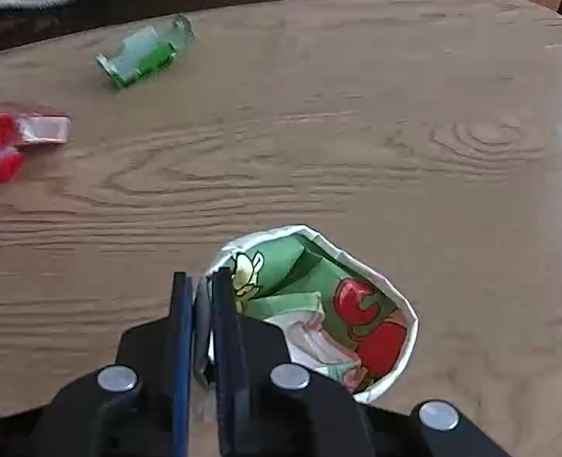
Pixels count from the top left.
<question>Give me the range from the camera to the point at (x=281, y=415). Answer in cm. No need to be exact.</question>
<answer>Around 8cm.</answer>
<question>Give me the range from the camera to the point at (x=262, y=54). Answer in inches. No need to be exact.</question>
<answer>Its depth is about 14in.</answer>
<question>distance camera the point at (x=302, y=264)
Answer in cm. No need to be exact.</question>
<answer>Close to 15cm.</answer>
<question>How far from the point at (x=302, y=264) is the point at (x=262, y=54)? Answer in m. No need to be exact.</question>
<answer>It comes to 0.27m.</answer>
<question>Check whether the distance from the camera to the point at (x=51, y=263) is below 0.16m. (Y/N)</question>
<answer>N</answer>
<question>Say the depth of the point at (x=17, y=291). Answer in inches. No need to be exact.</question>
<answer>9in.</answer>
